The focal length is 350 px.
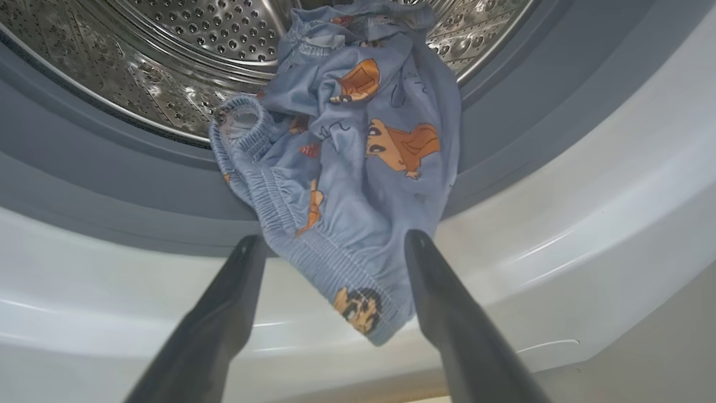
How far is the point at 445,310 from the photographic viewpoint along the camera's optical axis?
73 mm

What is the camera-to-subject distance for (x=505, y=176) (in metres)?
0.174

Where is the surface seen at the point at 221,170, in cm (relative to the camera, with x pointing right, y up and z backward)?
(-7.9, 1.7, -20.0)

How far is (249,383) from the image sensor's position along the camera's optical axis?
0.856ft

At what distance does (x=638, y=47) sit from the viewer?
0.132 meters

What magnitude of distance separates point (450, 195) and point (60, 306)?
8.15 inches

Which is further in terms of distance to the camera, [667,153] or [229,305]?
[667,153]

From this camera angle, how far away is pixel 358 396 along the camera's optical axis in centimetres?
28.7

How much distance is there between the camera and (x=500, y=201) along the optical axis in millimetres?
189

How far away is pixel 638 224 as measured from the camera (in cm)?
19.7

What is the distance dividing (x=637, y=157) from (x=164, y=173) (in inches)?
9.52

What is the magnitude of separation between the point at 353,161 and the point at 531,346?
28.0cm

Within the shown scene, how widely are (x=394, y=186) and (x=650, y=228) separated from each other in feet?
0.543

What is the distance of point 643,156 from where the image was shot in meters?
0.179

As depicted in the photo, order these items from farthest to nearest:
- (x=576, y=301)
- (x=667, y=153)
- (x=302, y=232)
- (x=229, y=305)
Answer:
(x=576, y=301) > (x=667, y=153) > (x=302, y=232) > (x=229, y=305)

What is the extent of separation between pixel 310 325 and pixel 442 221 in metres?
0.109

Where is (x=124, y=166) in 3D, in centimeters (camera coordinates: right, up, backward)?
(-11.5, 1.7, -16.8)

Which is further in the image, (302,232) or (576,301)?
(576,301)

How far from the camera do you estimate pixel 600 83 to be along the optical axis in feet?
0.468

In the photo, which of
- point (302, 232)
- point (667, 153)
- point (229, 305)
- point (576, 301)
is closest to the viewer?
point (229, 305)

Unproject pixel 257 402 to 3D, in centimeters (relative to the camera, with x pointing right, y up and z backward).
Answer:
(-8.1, -16.1, -29.0)

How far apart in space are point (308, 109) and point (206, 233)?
92mm

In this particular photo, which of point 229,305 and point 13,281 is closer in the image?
point 229,305
